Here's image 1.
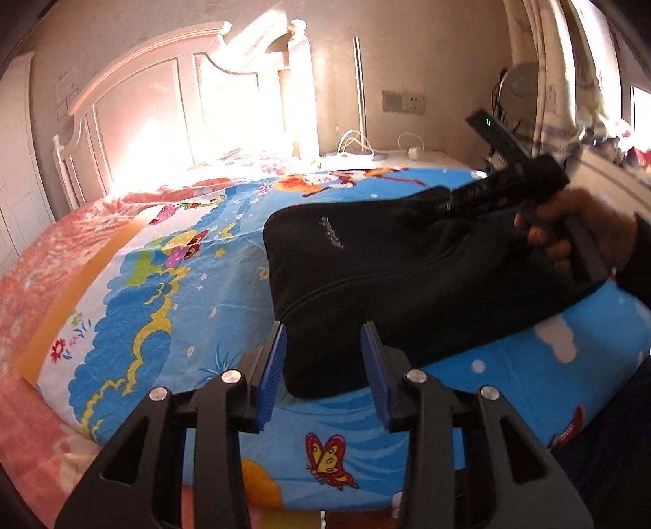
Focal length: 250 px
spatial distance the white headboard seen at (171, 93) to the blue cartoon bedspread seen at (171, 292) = 37.4 inches
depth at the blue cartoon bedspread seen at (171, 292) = 11.4 inches
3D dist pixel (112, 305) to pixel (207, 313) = 7.3 inches
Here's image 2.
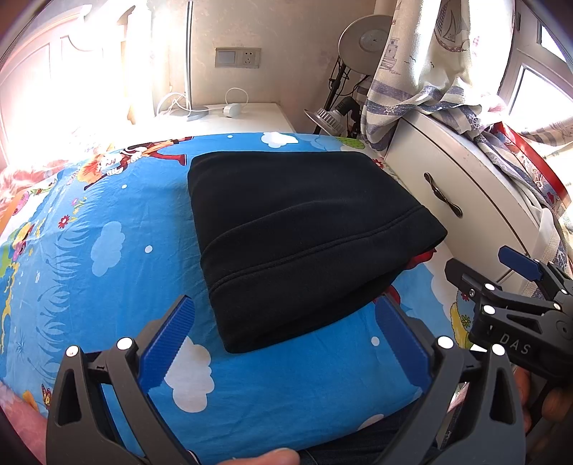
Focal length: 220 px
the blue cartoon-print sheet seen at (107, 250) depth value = 9.9 inches
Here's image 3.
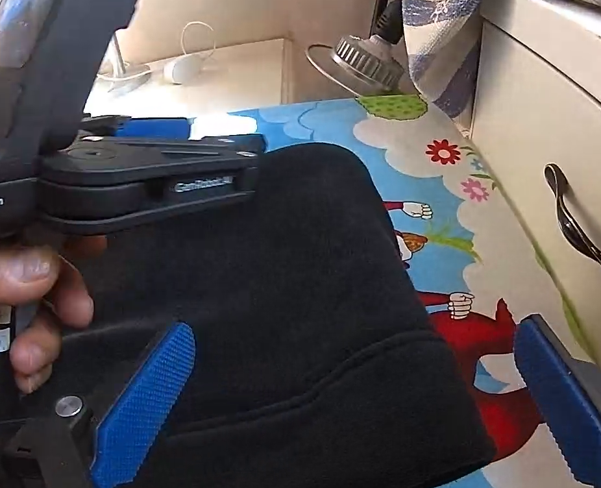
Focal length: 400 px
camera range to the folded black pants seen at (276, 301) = 7.3 inches
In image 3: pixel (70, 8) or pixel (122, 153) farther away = Pixel (122, 153)
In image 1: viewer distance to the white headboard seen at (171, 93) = 27.3 inches
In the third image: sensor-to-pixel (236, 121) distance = 18.0 inches
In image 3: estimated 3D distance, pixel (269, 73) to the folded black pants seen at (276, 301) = 21.7 inches
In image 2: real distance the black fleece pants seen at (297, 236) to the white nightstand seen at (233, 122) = 22.5 inches
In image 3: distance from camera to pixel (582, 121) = 7.7 inches
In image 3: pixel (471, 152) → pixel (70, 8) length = 14.8 inches
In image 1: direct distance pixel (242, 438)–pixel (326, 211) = 9.7 inches
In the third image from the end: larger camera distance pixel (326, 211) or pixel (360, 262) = Pixel (326, 211)
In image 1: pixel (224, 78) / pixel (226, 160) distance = 14.7 inches
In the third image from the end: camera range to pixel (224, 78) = 27.2 inches
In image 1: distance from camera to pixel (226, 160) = 28.2 inches
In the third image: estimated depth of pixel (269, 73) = 25.1 inches
